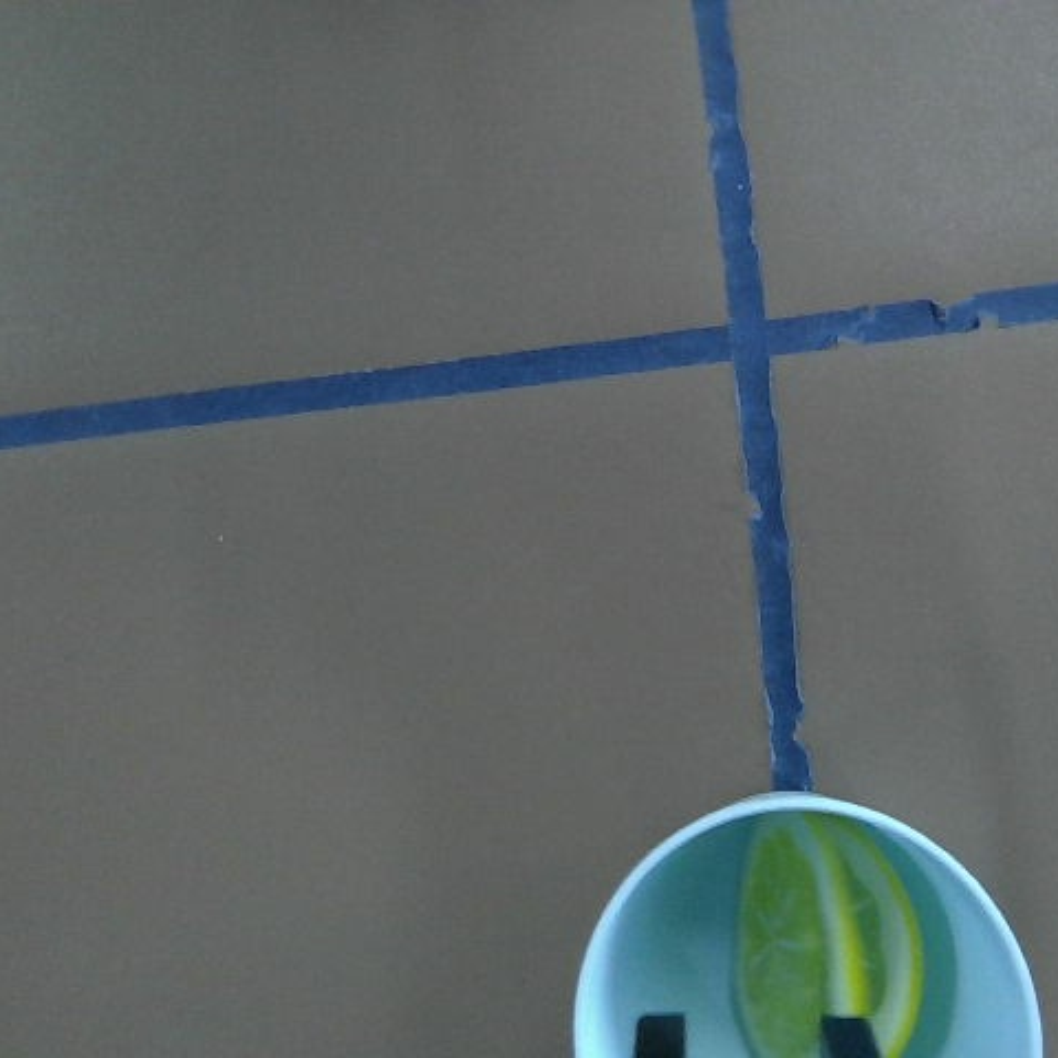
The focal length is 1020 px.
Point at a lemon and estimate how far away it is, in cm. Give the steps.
Position in the image: (827, 924)
Opposite edges: (739, 934), (920, 934)
Apparent span = 920 - 739 = 181 px
Physical span ~ 3.9 cm
Depth = focal length * physical span / apparent span = 1020 * 3.9 / 181 = 22.0 cm
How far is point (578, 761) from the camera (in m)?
0.26
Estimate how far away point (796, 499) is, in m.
0.26
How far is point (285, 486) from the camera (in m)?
0.28
